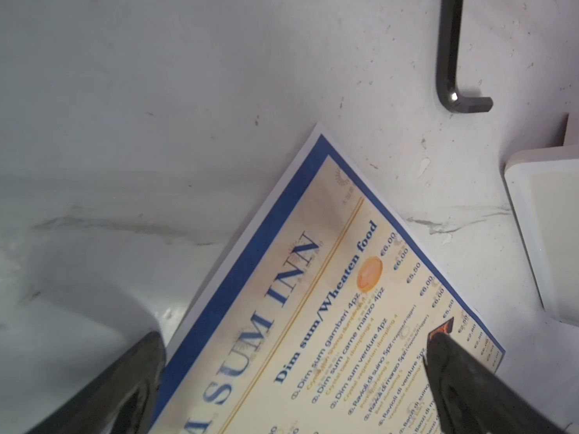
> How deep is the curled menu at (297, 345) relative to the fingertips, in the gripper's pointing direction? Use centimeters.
2.0 cm
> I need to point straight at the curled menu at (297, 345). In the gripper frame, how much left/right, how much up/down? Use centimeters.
left by 0.2 cm / down by 2.7 cm
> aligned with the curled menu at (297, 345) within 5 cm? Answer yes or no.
yes
